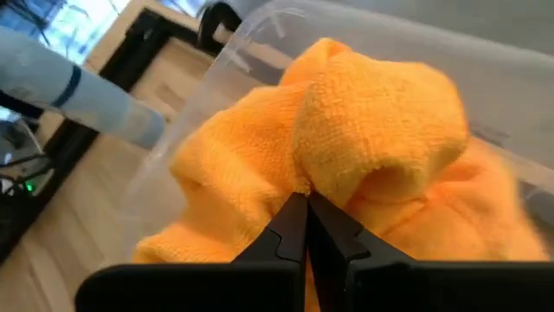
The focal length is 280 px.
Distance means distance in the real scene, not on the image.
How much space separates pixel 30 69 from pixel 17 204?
0.28 metres

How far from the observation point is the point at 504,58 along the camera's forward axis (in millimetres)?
249

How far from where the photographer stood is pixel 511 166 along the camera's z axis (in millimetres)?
221

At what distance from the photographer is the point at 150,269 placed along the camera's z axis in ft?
0.11

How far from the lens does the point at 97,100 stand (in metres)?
0.32

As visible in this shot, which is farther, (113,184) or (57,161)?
(57,161)

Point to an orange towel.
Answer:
(380, 148)

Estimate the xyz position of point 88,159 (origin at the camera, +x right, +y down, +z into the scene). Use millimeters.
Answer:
(-301, 4, 435)

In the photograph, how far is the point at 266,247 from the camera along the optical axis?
0.06m

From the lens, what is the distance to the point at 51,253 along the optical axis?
402 mm

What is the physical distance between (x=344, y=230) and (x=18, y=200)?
1.780 feet

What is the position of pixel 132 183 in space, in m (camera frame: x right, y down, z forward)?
(-0.198, 0.035, 0.369)

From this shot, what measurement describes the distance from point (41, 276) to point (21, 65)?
30.7cm

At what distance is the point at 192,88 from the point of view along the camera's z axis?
1.294 feet

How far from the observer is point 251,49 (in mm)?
188

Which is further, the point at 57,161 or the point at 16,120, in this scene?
the point at 16,120

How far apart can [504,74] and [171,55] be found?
1.388 ft

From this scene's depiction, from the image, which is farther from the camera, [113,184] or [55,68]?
[113,184]
